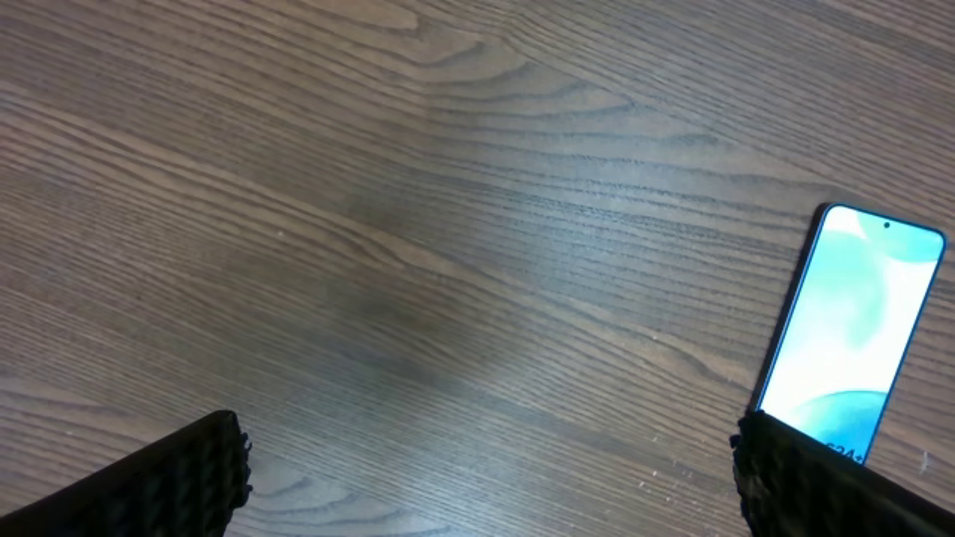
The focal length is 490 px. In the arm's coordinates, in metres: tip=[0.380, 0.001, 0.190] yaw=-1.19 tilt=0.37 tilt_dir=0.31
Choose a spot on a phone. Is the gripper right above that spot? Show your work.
Phone: at (870, 261)
Spot straight below the gripper: (468, 297)
Offset right in the picture: about 0.237 m
Offset up in the picture: about 0.024 m
Picture right, in the arm's axes = (cos(yaw), sin(yaw)) = (cos(-1.19), sin(-1.19)) = (0.372, -0.928)
Picture up, in the arm's axes = (-sin(yaw), cos(yaw)) = (0.928, 0.372)
Move = offset right * picture right + offset up * picture up = 0.237 * (0.372, -0.928) + 0.024 * (0.928, 0.372) = (0.110, -0.211) m
Goal = tip + move = (0.380, 0.001) + (0.110, -0.211) = (0.490, -0.210) m
Length of the move = sqrt(0.110^2 + (-0.211)^2) = 0.238 m
Lined up (within 0.02 m)? 0.238 >= 0.02, so no
